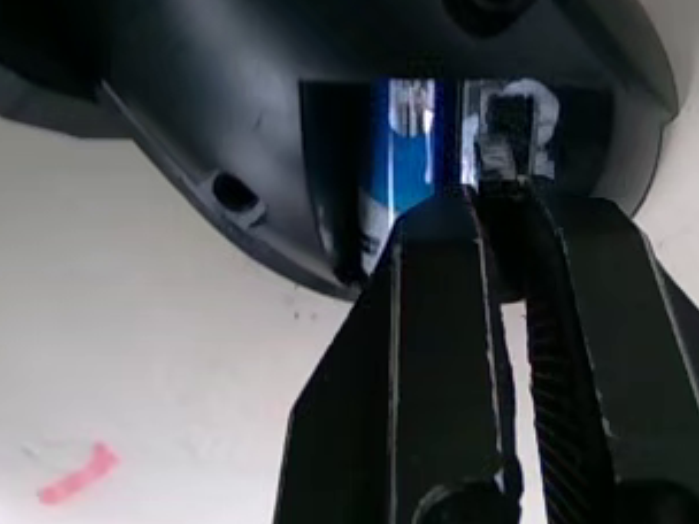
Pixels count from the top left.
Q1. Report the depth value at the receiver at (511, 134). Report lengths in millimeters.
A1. ~107 millimetres

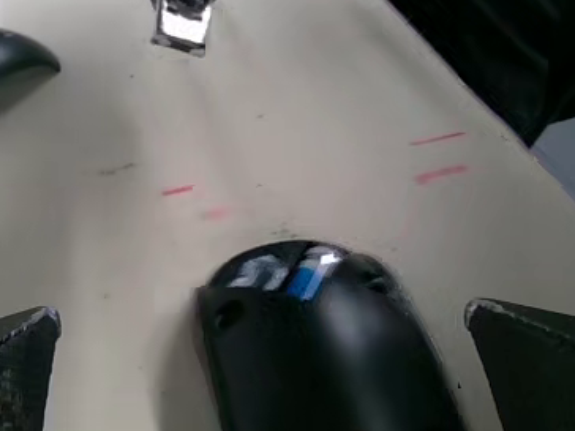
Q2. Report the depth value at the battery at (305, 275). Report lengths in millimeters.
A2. ~177 millimetres

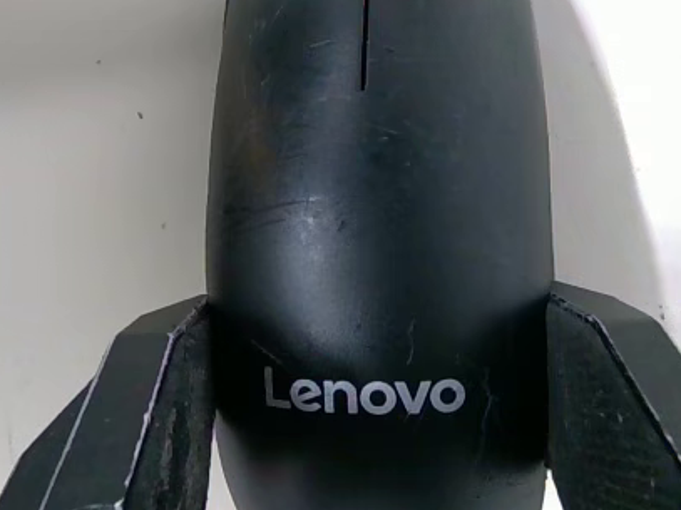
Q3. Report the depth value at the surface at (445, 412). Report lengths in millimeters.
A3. ~82 millimetres

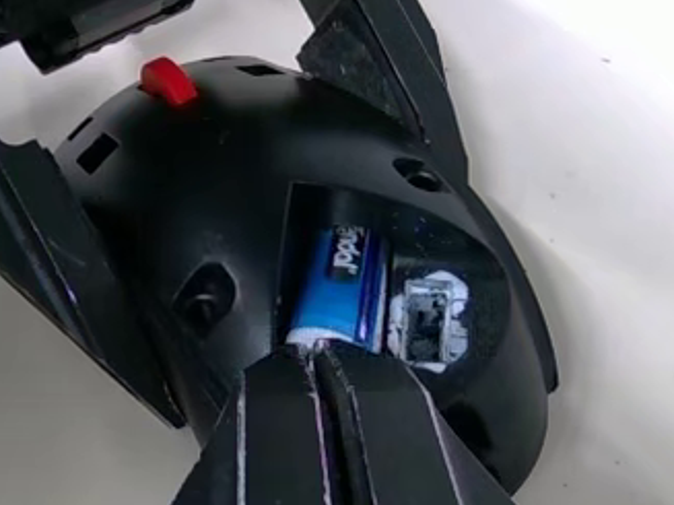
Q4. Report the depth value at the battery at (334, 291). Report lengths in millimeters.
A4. ~127 millimetres

